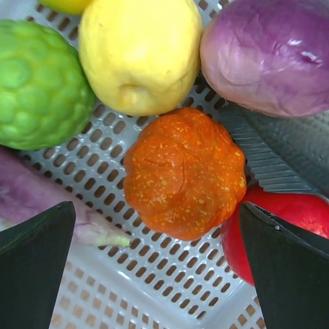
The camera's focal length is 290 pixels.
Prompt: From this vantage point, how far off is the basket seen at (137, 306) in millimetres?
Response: 216 millimeters from the camera.

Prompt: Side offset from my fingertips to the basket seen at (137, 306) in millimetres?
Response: That's 14 millimeters to the left.

